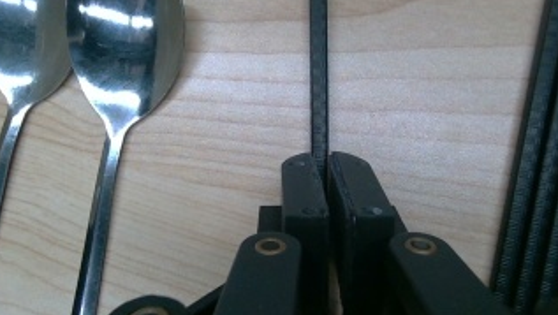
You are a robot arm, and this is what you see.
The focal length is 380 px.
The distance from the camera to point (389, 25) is 5 inches.
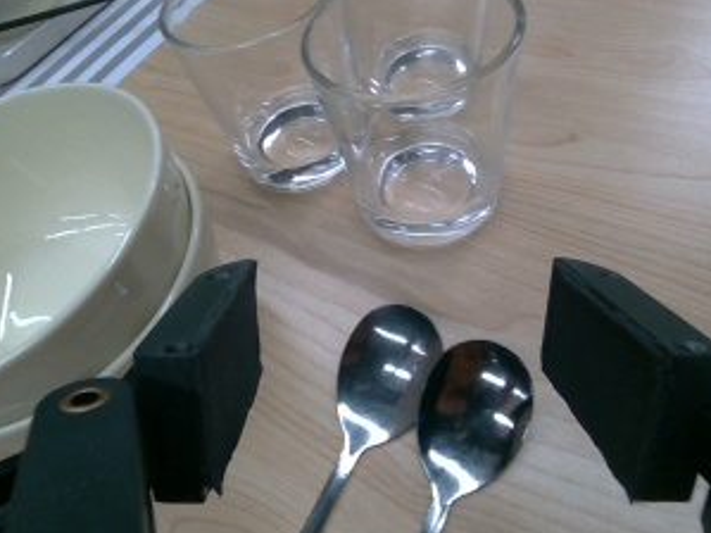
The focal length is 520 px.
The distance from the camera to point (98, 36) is 15 inches.
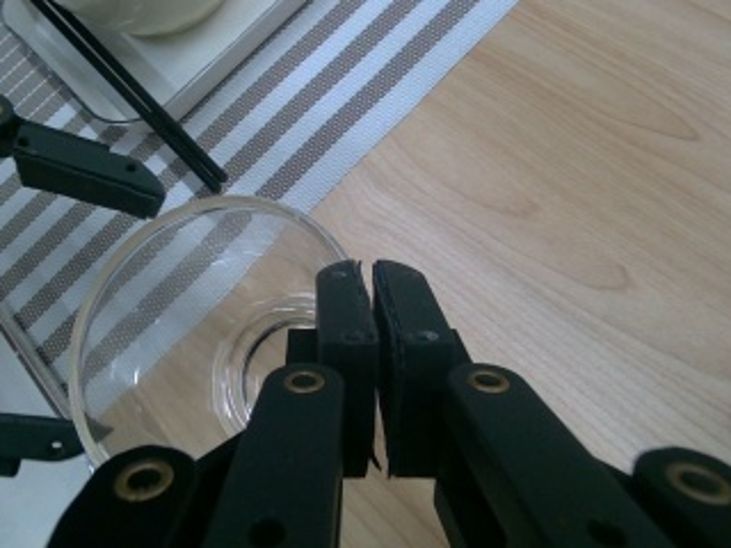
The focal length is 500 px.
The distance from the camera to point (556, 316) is 7 inches.
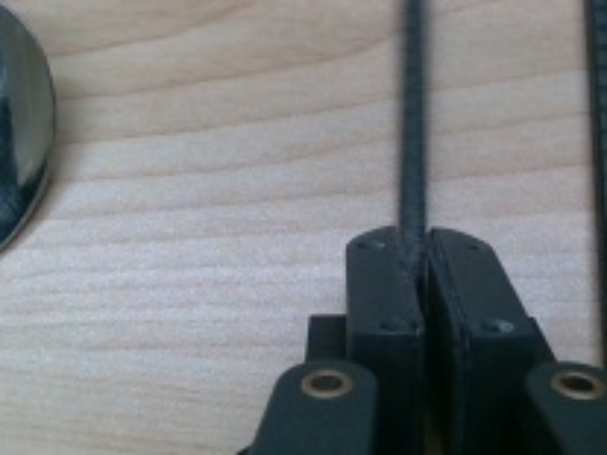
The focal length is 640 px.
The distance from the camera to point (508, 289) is 3 inches.
